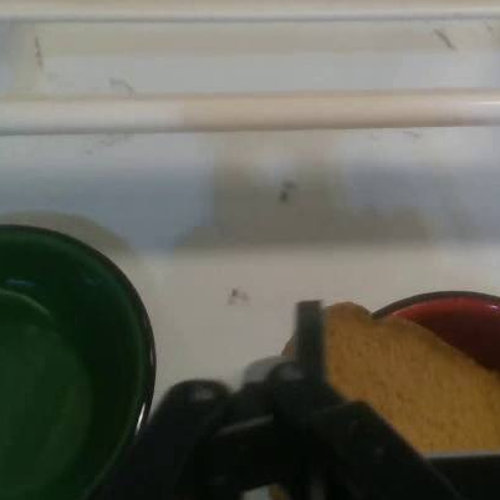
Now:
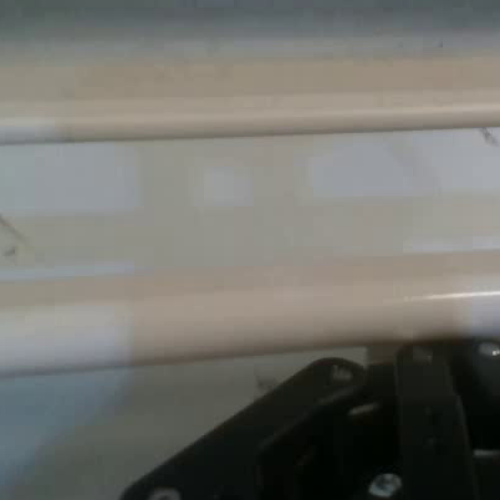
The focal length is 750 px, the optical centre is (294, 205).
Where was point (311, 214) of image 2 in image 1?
[327, 88]
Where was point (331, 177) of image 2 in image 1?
[342, 64]
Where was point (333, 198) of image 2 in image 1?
[343, 78]
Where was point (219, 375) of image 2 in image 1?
[263, 181]
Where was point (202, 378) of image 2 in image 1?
[252, 182]
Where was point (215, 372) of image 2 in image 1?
[261, 179]
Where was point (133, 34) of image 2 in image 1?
out of view
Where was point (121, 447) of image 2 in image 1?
[203, 213]
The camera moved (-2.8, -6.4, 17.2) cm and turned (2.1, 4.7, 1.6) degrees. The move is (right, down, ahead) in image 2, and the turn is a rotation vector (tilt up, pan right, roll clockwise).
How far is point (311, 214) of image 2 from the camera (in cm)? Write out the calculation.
Same point in image 1: (327, 88)
Lens distortion: small
Corrected for the turn = (327, 88) rotated by (-2.1, -4.7, -1.6) degrees = (263, 116)
Parallax in y = 116 - 214 = -98 px
Pixels from centre = 116 - 205 = -89 px
Depth = (focal length * move down - pixels from centre * move ahead) / parallax = (750 * (-6.4) - (-89) * 17.2) / (-98) = (-4800 - (-1530.8)) / (-98) = -3269.2 / (-98) = 33.4 cm
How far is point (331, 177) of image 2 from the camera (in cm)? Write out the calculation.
Same point in image 1: (342, 64)
Lens distortion: small
Corrected for the turn = (342, 64) rotated by (-2.1, -4.7, -1.6) degrees = (277, 92)
Parallax in y = 92 - 177 = -85 px
Pixels from centre = 92 - 205 = -113 px
Depth = (focal length * move down - pixels from centre * move ahead) / parallax = (750 * (-6.4) - (-113) * 17.2) / (-85) = (-4800 - (-1943.6)) / (-85) = -2856.4 / (-85) = 33.6 cm
